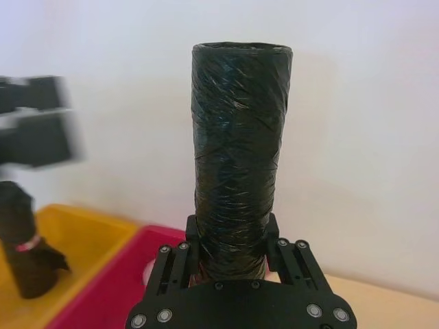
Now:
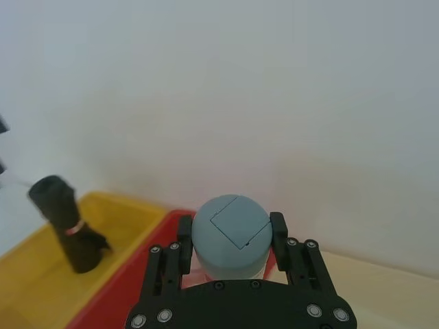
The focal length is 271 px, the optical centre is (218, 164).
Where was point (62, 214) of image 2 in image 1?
[15, 226]
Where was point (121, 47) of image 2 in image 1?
[103, 45]
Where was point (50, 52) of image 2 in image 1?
[19, 45]
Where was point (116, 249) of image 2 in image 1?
[76, 270]
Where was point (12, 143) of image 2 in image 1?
out of view
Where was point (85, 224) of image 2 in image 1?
[41, 239]
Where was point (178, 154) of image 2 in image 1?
[155, 164]
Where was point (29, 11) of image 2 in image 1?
out of view
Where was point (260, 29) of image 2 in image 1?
[256, 36]
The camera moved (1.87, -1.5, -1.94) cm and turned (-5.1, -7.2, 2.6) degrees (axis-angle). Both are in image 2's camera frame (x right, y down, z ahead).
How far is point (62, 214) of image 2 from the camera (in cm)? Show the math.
Match in image 1: (15, 226)
Lens distortion: small
With the camera's turn undone = (15, 226) rotated by (5.1, 7.2, -2.6) degrees = (69, 205)
Parallax in y = 205 - 214 = -9 px, too small to triangulate
Estimated depth ≈ 36.0 cm
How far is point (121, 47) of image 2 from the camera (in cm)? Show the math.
Match in image 1: (103, 45)
Lens distortion: small
With the camera's turn undone = (103, 45) rotated by (5.1, 7.2, -2.6) degrees = (132, 26)
Parallax in y = 26 - 47 = -21 px
Pixels from centre = 26 - 164 = -138 px
Depth = (focal length · move down - pixels from centre · move ahead) / parallax = (271 · (-1.5) - (-138) · (-1.94)) / (-21) = (-406.5 - 267.72) / (-21) = -674.22 / (-21) = 32.1 cm
